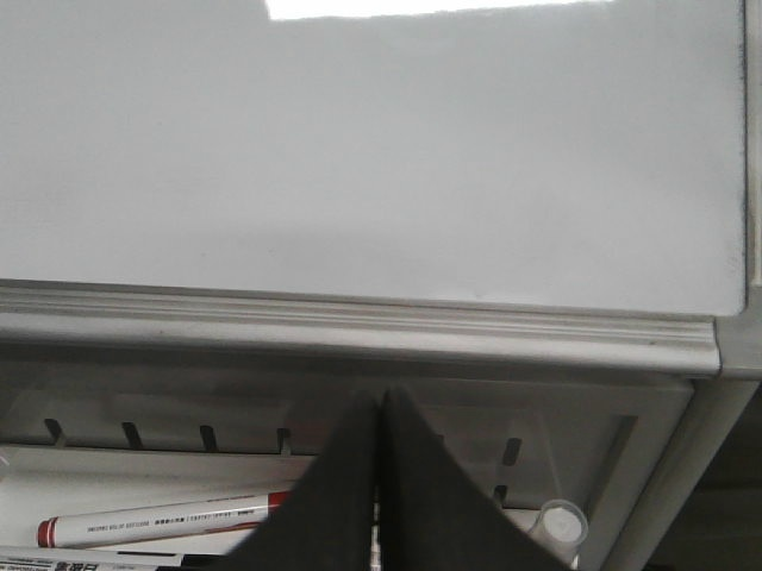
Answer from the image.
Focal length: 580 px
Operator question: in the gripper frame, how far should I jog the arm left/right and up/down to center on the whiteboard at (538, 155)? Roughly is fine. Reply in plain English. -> The in-plane displacement from the gripper axis to the whiteboard at (538, 155) amounts to 5 centimetres to the right and 4 centimetres up.
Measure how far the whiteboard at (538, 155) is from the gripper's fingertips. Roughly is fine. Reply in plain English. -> The distance from the fingertips to the whiteboard at (538, 155) is 12 centimetres.
